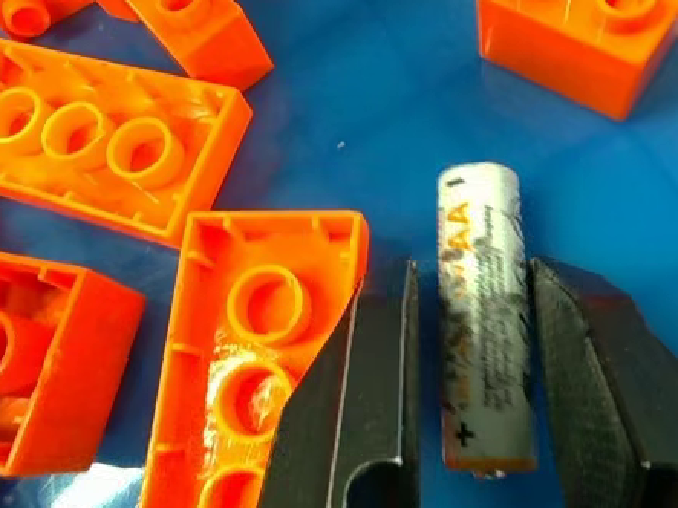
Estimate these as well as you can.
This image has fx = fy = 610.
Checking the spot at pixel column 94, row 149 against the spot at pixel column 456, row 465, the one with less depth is the spot at pixel column 456, row 465.
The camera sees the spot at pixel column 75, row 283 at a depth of 3.7 inches.
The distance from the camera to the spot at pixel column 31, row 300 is 4.3 inches.
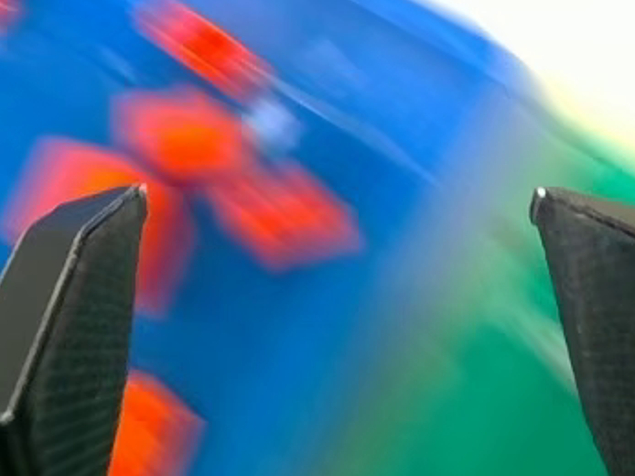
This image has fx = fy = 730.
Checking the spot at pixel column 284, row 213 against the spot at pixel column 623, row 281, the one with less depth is the spot at pixel column 623, row 281.
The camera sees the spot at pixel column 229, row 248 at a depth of 8.2 inches.
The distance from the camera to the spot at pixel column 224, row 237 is 8.2 inches.
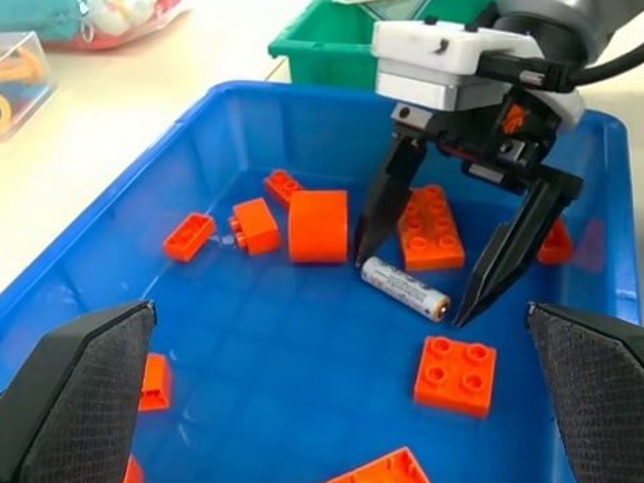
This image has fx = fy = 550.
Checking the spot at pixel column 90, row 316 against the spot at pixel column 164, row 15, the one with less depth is the spot at pixel column 90, row 316.
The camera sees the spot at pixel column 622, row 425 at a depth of 2.9 inches.
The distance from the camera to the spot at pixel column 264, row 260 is 11.7 inches.
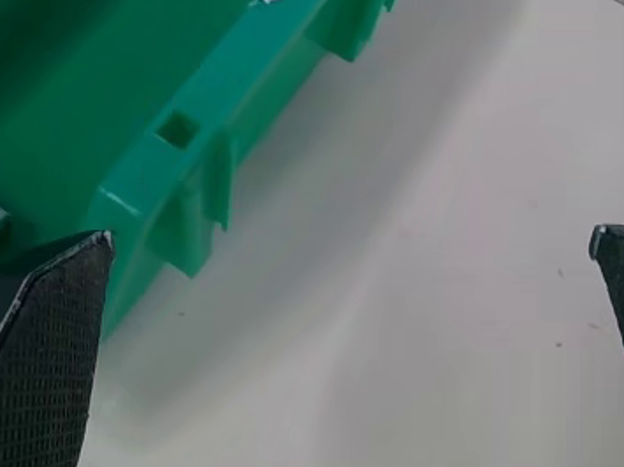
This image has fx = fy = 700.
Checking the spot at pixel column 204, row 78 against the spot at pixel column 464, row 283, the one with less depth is the spot at pixel column 204, row 78.
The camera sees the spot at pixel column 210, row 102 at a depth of 5.7 inches.
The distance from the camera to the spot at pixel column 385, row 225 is 8.8 inches.
